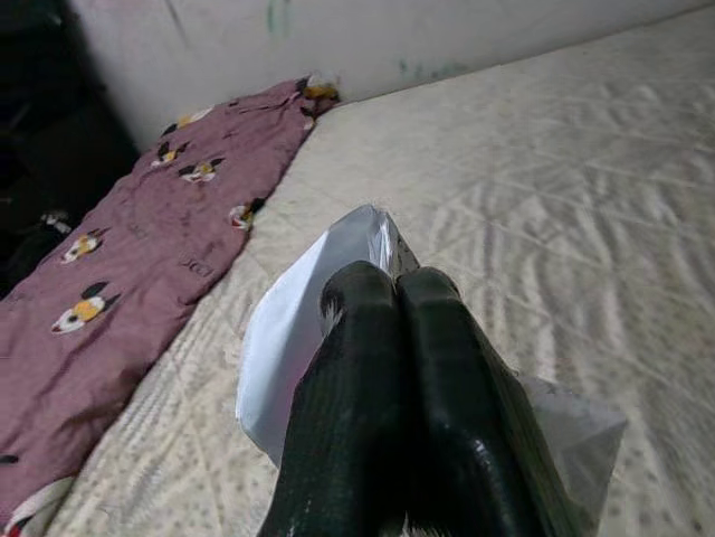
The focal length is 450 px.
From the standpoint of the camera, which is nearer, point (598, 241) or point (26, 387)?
point (598, 241)

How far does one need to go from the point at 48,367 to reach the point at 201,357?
0.915 ft

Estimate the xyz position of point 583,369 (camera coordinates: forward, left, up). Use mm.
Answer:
(429, -216, -98)

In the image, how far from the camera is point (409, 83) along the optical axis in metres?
1.214

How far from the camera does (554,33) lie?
1049 mm

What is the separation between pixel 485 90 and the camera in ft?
3.313

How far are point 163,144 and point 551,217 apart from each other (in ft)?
3.814

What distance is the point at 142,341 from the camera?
68.3 cm

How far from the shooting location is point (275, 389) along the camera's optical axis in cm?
10.8

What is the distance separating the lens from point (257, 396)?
107 mm

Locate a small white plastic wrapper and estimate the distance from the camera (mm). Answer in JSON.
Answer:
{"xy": [301, 326], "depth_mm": 115}

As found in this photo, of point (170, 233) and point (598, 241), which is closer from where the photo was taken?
point (598, 241)

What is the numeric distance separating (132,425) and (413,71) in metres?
1.035

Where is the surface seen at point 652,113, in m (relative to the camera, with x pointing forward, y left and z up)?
(0.717, -0.471, 0.240)

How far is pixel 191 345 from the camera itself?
0.670 m

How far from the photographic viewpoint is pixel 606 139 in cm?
70.8

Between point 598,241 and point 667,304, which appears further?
point 598,241

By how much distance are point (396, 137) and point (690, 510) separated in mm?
811
